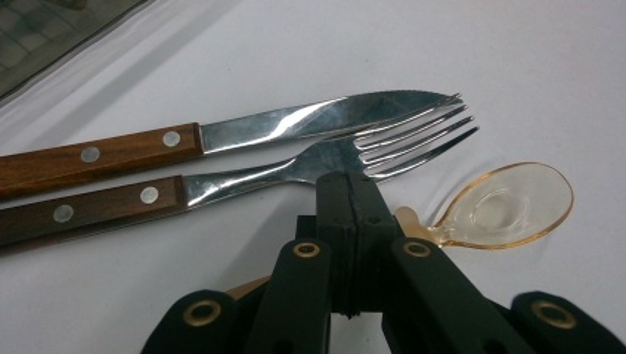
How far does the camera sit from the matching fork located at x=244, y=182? about 11.7 cm
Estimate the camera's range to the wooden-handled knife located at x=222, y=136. about 12.3 cm
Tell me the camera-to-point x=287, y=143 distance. about 12.6 cm
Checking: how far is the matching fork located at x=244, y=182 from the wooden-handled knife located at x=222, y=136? about 2.1 cm
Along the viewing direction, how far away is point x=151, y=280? about 10.7 cm
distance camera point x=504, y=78 about 14.6 cm
